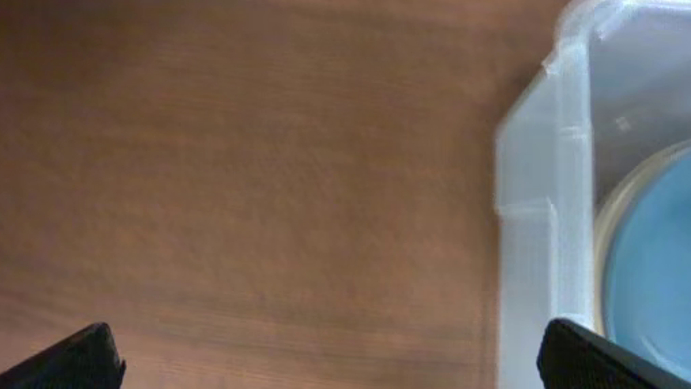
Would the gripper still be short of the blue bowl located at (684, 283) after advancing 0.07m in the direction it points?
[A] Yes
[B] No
A
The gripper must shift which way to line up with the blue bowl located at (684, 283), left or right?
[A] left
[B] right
B
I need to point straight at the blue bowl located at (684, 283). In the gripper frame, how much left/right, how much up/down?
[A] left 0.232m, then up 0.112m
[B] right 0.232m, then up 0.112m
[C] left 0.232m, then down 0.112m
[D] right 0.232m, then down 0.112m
D
